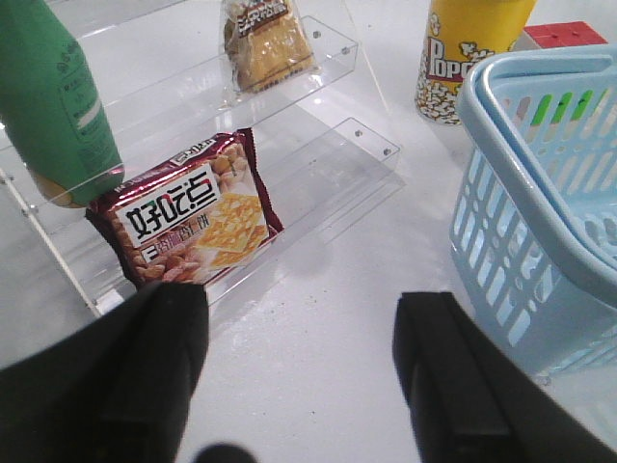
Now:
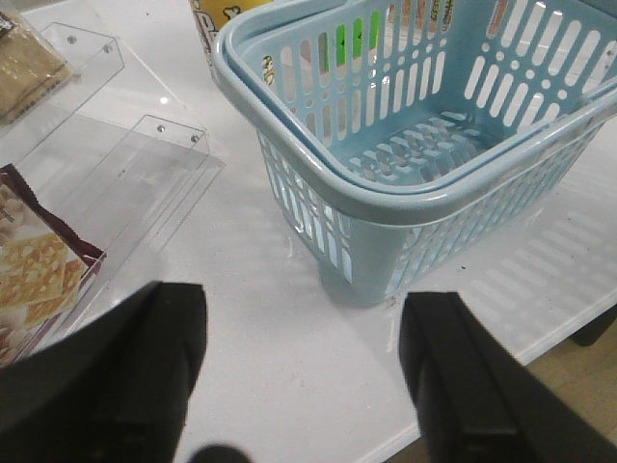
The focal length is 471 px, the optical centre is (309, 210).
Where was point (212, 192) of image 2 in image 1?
[388, 207]
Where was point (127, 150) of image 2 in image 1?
[321, 144]
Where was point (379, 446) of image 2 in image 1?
out of view
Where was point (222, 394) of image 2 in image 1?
[352, 399]
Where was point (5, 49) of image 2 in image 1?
[274, 30]
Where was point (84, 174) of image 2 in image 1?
[280, 152]
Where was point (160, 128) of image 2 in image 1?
[358, 133]
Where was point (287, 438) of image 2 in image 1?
out of view
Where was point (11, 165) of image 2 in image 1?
[249, 129]
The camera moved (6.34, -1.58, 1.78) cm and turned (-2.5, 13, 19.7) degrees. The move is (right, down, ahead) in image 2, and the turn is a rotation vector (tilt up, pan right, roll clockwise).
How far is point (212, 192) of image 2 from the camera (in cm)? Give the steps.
Same point in image 1: (388, 207)
Lens distortion: small
Corrected for the turn = (388, 207) rotated by (2.5, -13, -19.7) degrees = (273, 179)
Shift in x = 273 - 212 = 61 px
Pixels from centre = 273 - 309 = -36 px
Depth = (focal length × move right - pixels from centre × move ahead) / shift = (471 × 6.34 - (-36) × 1.78) / 61 = (2986.14 - (-64.08)) / 61 = 3050.22 / 61 = 50.0 cm
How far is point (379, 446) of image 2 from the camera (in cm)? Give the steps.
Same point in image 1: out of view, so can't triangulate
Estimated depth ≈ 34.9 cm
